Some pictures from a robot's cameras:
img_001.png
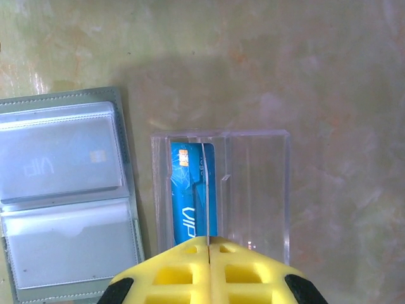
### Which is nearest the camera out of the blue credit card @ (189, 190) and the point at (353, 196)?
the blue credit card @ (189, 190)

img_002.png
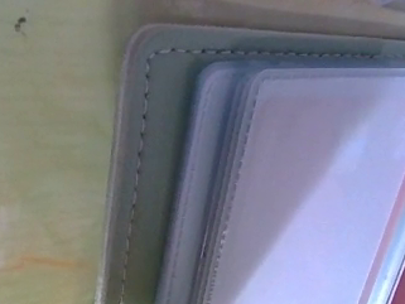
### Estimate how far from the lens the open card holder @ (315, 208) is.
10.0 centimeters

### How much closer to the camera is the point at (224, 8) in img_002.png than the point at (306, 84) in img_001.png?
10.9 centimeters

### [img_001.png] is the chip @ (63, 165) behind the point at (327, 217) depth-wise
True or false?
false

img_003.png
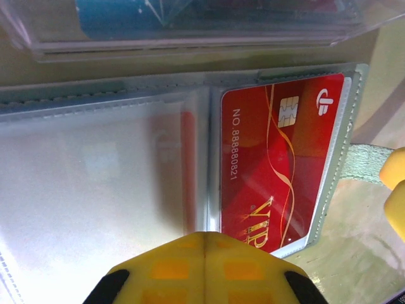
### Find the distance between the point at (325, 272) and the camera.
18.4 centimeters

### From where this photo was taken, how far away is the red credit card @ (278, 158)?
9.4 centimeters

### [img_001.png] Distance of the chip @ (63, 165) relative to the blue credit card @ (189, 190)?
9.4 centimeters

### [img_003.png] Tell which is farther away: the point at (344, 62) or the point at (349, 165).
the point at (349, 165)

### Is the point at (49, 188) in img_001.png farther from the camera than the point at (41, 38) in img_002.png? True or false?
true

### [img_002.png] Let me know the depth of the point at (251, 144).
8.3 centimeters

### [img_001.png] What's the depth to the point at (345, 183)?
20.1 centimeters

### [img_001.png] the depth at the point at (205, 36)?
18.3 centimeters

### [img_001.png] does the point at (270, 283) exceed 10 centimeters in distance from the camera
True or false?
false

